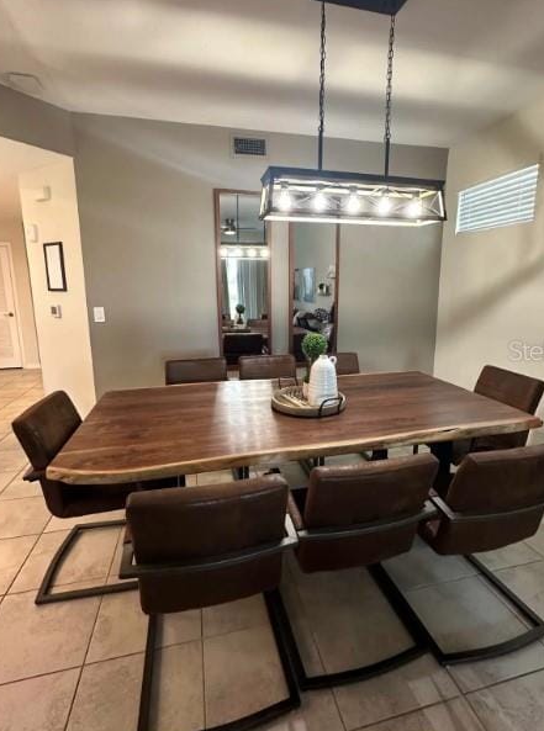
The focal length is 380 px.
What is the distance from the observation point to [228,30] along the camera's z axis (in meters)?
1.87

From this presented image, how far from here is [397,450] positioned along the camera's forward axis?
330 centimetres

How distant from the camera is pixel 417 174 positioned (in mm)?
3592

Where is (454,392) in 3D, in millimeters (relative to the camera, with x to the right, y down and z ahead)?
(1104, 158, 2261)

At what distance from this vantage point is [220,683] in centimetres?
148

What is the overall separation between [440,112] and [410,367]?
7.61 feet

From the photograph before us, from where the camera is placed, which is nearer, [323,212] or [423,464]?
[423,464]

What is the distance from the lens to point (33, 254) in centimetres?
353

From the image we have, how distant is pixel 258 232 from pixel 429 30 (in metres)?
1.89

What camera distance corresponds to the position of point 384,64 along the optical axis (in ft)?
7.02

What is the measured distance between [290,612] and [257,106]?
3179 mm

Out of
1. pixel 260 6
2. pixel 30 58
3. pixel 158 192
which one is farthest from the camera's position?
pixel 158 192

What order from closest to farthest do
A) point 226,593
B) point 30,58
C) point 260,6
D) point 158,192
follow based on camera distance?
point 226,593, point 260,6, point 30,58, point 158,192

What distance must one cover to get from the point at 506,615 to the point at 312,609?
2.83ft

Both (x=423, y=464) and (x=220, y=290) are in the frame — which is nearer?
(x=423, y=464)

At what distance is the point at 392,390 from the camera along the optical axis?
2.33 m

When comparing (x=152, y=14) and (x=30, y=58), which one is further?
(x=30, y=58)

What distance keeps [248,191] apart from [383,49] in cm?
154

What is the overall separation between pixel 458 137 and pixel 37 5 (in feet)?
10.5

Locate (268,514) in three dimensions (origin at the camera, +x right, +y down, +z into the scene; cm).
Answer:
(-1, 47, 122)

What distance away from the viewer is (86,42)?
6.55 ft

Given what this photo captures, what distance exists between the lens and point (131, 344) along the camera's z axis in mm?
3376

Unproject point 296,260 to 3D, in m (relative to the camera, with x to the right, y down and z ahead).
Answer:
(0.24, -0.99, 3.51)
